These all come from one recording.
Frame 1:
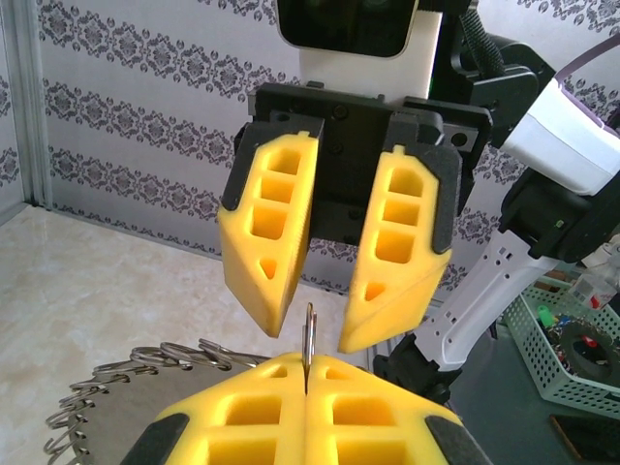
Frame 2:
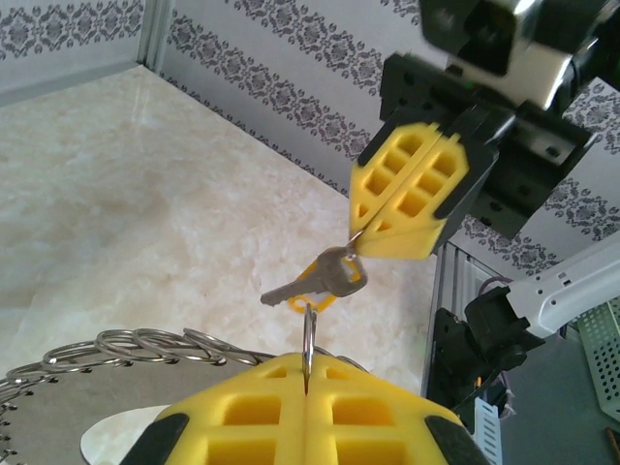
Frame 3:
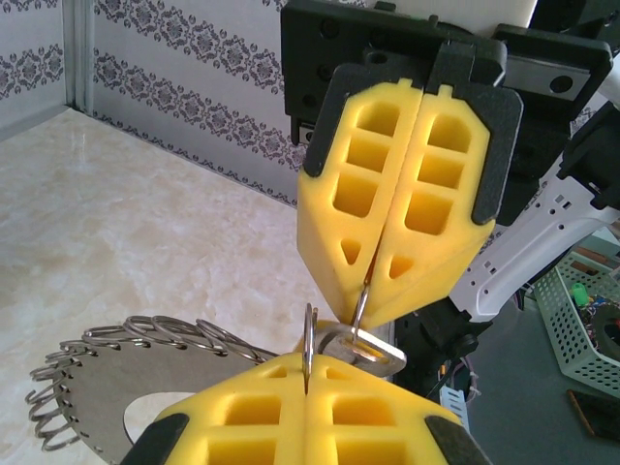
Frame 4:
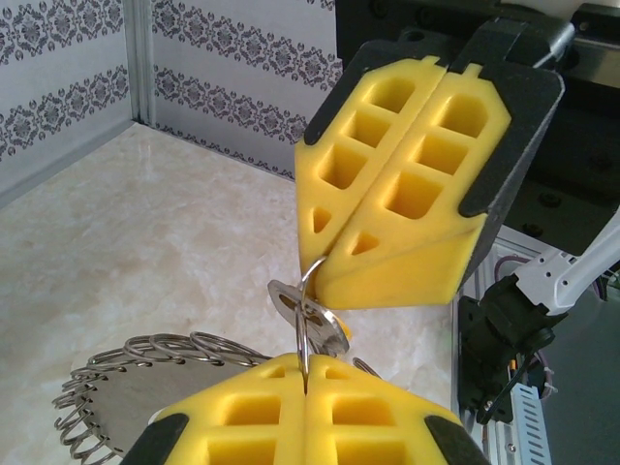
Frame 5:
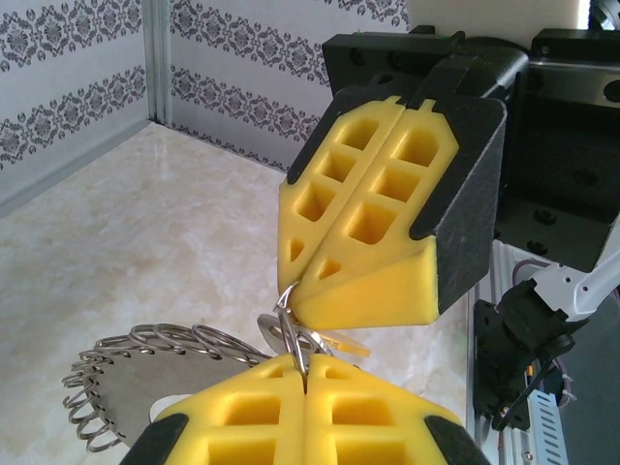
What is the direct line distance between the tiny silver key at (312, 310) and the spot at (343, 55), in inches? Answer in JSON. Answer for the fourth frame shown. {"result_in": 3.7}
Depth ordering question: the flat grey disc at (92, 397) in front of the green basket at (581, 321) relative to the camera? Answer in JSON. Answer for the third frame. {"result": true}
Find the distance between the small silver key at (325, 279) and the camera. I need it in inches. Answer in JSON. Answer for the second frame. {"result_in": 7.2}
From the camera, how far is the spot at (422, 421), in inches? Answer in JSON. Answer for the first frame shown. {"result_in": 2.5}
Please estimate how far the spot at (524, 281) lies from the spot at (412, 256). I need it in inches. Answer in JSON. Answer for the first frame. {"result_in": 15.2}
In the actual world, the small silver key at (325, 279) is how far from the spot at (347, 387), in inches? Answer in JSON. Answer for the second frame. {"result_in": 4.3}
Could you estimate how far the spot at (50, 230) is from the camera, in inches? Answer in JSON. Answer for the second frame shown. {"result_in": 17.2}
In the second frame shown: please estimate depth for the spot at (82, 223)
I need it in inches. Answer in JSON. {"result_in": 18.2}
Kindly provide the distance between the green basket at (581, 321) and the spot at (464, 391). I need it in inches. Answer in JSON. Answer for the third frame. {"result_in": 12.7}
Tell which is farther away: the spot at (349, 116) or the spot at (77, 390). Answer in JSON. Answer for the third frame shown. {"result": "spot at (77, 390)"}
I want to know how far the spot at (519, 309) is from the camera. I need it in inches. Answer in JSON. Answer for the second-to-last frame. {"result_in": 18.6}
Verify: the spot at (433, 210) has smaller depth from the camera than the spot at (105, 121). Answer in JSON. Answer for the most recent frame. {"result": true}
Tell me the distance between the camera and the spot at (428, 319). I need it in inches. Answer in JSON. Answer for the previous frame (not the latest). {"result_in": 23.3}
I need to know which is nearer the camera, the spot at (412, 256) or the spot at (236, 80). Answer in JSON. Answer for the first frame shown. {"result": "spot at (412, 256)"}
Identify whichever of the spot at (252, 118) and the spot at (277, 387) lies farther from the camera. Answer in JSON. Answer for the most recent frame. {"result": "spot at (252, 118)"}
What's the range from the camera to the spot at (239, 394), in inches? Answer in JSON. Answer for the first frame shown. {"result_in": 2.8}
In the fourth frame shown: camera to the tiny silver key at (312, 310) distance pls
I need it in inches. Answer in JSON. {"result_in": 3.7}
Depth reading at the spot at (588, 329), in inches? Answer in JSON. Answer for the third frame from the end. {"result_in": 27.8}
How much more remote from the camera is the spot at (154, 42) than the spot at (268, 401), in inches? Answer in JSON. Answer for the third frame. {"result_in": 25.1}
